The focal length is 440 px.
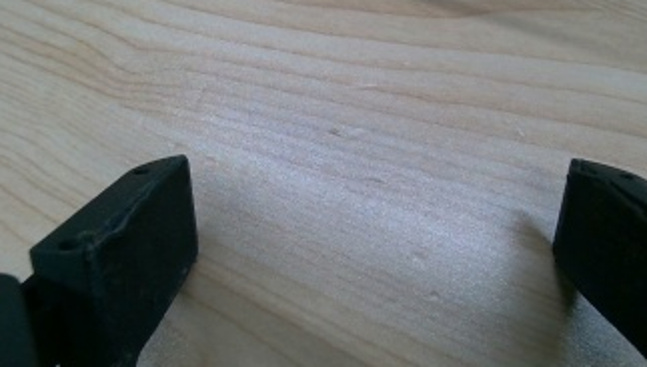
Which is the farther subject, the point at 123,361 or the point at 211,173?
the point at 211,173

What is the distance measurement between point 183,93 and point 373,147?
5.4cm

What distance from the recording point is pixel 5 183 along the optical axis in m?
0.110

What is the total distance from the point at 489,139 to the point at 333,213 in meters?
0.045

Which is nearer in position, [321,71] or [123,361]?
[123,361]

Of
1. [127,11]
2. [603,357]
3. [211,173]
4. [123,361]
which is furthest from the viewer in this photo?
[127,11]

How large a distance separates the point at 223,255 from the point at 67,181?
0.045 metres

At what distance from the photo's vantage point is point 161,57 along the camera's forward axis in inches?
4.94

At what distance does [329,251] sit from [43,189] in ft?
0.237

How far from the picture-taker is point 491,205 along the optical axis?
0.104 m

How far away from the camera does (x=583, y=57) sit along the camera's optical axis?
0.121 m

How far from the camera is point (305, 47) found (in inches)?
4.93

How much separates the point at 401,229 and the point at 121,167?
2.81 inches

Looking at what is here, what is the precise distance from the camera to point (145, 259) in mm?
69

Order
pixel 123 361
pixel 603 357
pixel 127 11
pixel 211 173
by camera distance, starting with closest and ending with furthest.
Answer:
pixel 123 361
pixel 603 357
pixel 211 173
pixel 127 11

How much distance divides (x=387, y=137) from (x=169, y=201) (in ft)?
0.190

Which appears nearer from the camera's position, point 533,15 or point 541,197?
point 541,197

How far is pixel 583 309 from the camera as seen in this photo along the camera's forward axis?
9.3 cm

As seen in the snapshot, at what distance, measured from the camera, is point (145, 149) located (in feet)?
0.370

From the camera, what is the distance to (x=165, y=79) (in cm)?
12.2

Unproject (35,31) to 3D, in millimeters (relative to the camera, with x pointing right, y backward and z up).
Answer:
(-86, -131, 46)

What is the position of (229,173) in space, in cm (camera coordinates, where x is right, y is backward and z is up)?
(-2.3, -11.0, 0.3)

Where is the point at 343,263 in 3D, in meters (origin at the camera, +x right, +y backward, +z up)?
(0.005, -0.099, -0.018)
